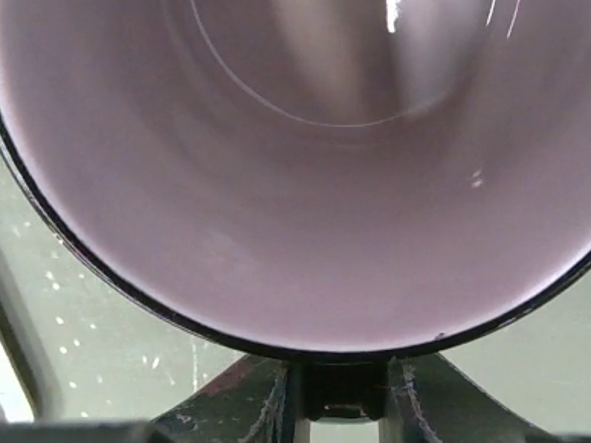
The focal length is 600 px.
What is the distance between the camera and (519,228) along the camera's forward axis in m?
0.096

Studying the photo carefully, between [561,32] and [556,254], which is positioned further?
[561,32]

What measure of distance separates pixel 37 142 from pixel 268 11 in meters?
0.081

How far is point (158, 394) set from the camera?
23.1 centimetres

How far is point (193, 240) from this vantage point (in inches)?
4.07

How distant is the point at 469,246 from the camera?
0.100 m

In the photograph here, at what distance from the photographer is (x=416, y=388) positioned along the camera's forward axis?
8.7 cm

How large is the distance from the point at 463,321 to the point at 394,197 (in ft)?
0.138

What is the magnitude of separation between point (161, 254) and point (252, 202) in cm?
2.8

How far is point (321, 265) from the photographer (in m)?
0.106

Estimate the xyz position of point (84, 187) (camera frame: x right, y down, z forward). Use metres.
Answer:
(-0.031, -0.005, 0.092)

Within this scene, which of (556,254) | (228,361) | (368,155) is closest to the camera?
(556,254)

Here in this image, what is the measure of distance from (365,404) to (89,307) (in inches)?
5.49

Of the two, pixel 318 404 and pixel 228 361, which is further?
pixel 228 361

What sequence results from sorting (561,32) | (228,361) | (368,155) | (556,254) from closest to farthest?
(556,254)
(561,32)
(368,155)
(228,361)

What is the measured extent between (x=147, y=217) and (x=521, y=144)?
0.228 feet

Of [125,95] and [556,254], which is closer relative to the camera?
[556,254]

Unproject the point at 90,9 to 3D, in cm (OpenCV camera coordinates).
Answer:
(-3.5, -3.6, 10.7)

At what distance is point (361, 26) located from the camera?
152 mm

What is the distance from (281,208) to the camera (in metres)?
0.121

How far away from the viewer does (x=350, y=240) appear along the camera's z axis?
0.370 feet

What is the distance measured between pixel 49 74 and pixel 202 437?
0.196 feet

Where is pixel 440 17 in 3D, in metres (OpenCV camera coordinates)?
(0.037, -0.051, 0.148)
